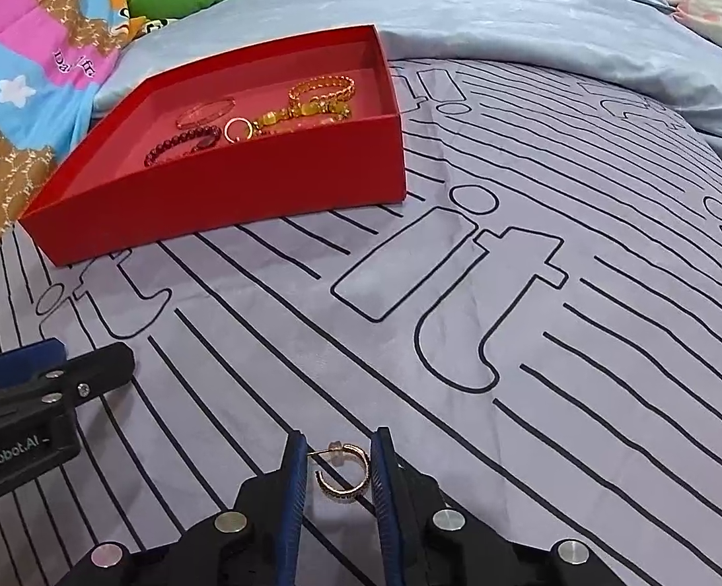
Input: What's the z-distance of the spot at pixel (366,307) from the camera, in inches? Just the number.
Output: 6.7
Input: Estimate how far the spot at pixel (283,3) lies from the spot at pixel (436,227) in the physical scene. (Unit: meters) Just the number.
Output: 0.618
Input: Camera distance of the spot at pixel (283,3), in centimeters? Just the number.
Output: 56.4
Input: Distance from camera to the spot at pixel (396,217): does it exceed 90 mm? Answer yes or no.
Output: Yes
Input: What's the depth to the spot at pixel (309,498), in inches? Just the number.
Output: 4.8
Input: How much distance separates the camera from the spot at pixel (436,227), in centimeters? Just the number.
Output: 19.5
